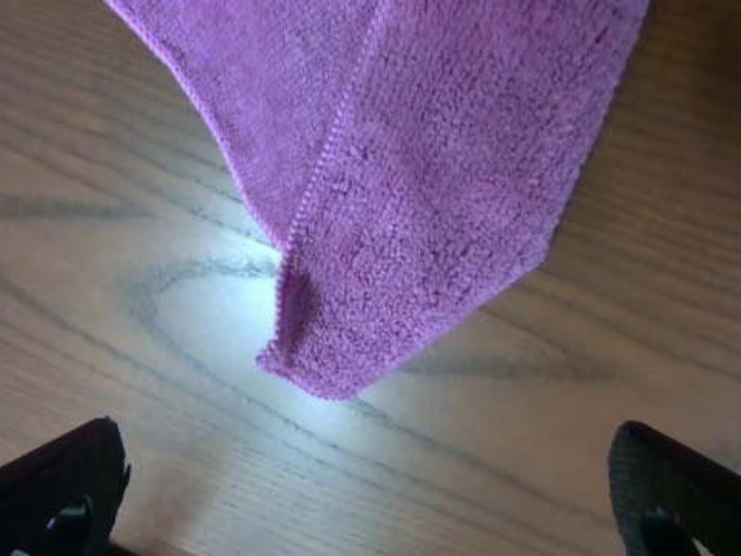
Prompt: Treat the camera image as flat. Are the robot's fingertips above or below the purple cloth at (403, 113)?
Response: below

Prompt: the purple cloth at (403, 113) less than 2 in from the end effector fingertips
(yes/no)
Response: no

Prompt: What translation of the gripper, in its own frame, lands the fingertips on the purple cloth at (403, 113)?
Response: 0.5 in right / 2.1 in up / 3.5 in forward

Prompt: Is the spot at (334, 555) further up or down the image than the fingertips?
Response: down

